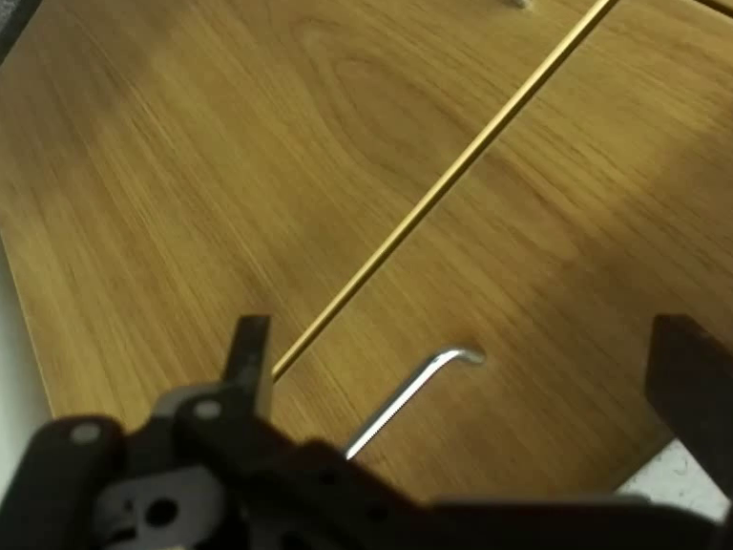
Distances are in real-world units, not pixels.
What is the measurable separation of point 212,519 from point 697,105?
267 millimetres

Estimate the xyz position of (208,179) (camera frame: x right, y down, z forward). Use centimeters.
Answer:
(-10.7, -6.5, 46.7)

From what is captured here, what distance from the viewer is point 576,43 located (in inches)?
13.47

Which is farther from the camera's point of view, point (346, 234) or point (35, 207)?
point (35, 207)

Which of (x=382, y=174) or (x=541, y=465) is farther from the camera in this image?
(x=382, y=174)

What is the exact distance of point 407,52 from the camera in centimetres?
39.7

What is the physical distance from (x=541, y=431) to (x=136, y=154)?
373mm

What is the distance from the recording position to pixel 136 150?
529 millimetres

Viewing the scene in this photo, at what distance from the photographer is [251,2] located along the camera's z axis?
1.632ft

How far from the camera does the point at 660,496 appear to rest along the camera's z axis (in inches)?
9.69

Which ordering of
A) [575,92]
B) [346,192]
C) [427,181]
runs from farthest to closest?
1. [346,192]
2. [427,181]
3. [575,92]

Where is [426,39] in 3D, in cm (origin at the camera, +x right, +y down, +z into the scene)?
(3.3, -13.2, 39.1)

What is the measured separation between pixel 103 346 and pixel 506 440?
30.3cm

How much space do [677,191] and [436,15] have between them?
0.173 metres

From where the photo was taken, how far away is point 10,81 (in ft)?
2.316

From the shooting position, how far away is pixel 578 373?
29.3cm

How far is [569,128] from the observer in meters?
0.326

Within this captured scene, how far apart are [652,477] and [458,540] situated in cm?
19.5

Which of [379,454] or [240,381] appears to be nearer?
[240,381]

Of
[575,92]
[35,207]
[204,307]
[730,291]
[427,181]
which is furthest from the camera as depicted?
[35,207]

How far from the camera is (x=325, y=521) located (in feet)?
0.278

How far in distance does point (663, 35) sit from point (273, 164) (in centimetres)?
22.6

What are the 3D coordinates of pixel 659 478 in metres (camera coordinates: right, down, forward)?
(0.099, 0.069, 0.248)
